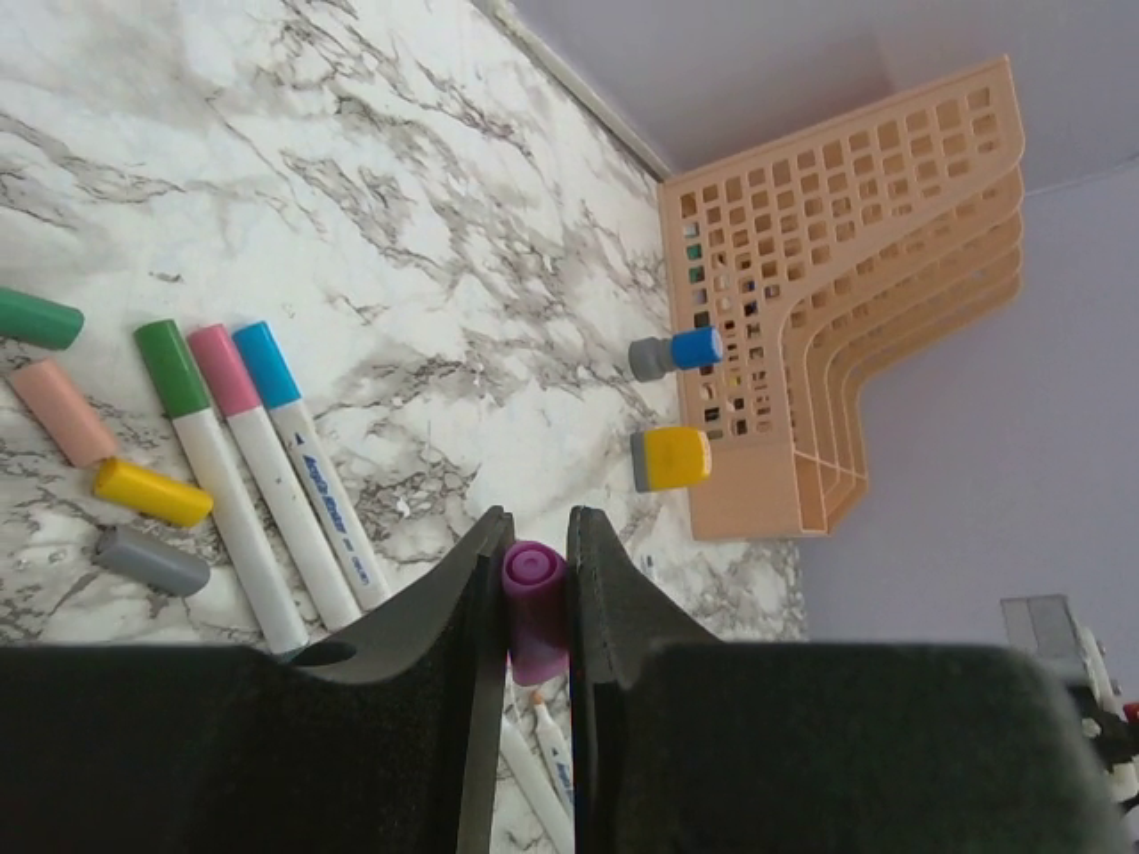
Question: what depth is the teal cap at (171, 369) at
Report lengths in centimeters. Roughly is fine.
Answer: 22

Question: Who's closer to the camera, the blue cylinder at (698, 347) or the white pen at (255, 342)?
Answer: white pen

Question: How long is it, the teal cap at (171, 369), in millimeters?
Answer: 30

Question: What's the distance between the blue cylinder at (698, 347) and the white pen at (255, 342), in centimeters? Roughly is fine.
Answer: 32

